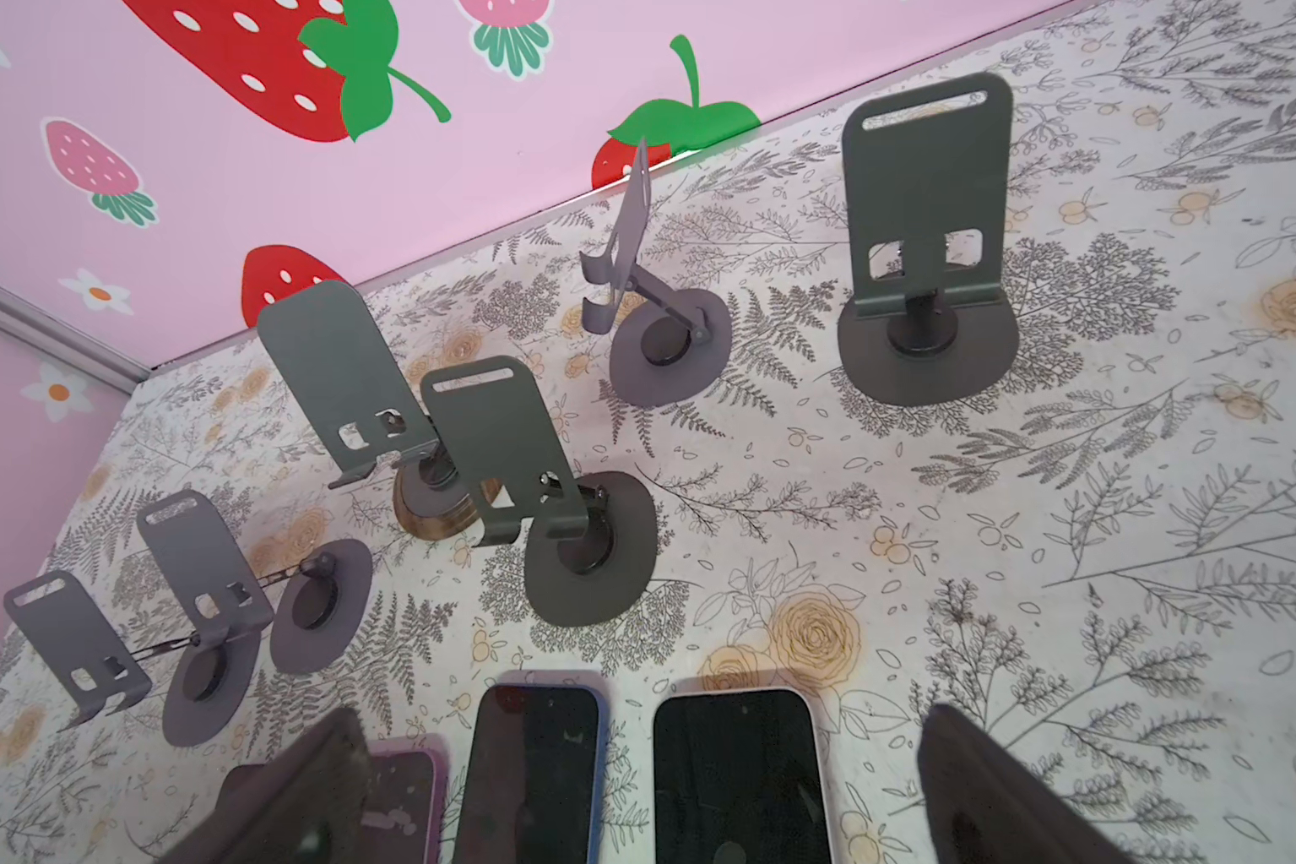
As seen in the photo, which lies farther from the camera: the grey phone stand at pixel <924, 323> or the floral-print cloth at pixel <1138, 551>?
The grey phone stand.
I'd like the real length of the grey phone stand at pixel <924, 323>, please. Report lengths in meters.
About 0.134 m.
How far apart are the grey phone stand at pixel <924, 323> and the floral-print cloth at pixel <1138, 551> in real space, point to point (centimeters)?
About 12.8 cm.
